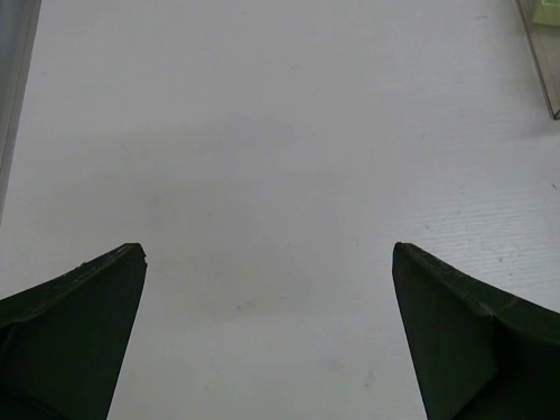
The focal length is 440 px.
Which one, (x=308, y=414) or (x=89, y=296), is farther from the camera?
(x=308, y=414)

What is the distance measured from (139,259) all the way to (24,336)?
6.7cm

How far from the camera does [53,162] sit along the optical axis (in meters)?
0.36

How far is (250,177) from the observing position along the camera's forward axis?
32.9 cm

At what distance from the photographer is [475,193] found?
298 mm

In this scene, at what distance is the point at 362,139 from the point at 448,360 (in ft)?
0.80

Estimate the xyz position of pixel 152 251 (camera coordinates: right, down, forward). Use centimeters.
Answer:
(-9.3, 3.0, 32.3)

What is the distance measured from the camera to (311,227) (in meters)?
0.31

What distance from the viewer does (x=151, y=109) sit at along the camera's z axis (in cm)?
36.4

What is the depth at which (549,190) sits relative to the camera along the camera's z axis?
0.954ft

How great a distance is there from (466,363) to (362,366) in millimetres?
198

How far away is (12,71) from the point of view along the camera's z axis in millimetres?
409

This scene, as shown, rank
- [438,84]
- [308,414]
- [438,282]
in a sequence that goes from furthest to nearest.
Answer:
[438,84], [308,414], [438,282]

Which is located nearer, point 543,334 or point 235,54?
point 543,334

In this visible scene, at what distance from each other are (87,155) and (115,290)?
0.877 feet

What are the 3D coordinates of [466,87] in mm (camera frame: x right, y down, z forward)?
(139, -91, 324)

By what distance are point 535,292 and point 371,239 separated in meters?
0.11

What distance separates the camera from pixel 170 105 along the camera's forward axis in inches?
14.23

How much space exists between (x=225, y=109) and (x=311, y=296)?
16.4 centimetres

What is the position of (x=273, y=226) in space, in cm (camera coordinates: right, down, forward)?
(-0.4, 1.2, 31.4)

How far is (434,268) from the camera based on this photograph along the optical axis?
0.377 ft

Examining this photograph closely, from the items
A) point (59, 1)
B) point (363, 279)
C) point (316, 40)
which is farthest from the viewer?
point (59, 1)

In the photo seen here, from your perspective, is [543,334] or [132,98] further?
[132,98]
